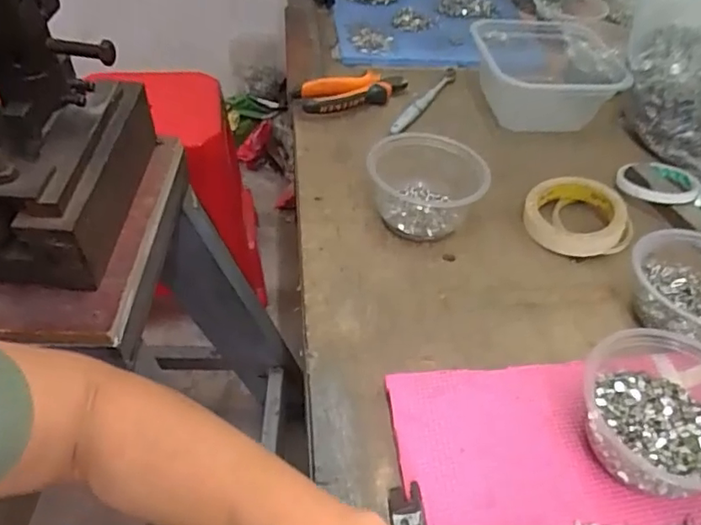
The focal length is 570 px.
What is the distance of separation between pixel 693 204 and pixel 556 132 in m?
0.191

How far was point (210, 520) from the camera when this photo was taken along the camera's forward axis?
1.016 ft

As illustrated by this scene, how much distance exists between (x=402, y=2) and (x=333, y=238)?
1.642 feet

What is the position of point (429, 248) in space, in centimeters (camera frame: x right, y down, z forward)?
(7.8, -1.4, 55.0)

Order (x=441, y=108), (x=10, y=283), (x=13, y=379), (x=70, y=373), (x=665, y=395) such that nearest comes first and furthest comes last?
1. (x=13, y=379)
2. (x=70, y=373)
3. (x=665, y=395)
4. (x=10, y=283)
5. (x=441, y=108)

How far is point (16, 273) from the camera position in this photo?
0.529 m

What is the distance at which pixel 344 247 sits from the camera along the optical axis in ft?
1.790

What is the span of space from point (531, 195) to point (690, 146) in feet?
0.769

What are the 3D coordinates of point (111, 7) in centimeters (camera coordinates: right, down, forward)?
(-50.4, -54.5, 126.7)

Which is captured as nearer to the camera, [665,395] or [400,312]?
[665,395]

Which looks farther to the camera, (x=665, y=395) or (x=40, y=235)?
(x=40, y=235)

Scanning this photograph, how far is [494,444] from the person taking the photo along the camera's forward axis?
0.394m

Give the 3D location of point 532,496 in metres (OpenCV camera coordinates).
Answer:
(0.121, 0.155, 0.368)

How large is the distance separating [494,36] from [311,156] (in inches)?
13.65

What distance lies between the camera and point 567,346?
463 mm

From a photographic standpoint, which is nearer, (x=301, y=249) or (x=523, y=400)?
(x=523, y=400)

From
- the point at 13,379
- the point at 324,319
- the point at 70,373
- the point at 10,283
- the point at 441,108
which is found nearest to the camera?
the point at 13,379

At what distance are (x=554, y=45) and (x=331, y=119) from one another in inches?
13.57

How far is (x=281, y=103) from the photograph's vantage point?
1644 millimetres

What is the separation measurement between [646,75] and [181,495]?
648 millimetres

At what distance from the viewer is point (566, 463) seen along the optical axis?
0.387 m

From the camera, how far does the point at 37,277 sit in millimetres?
529

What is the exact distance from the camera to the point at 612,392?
39.6cm
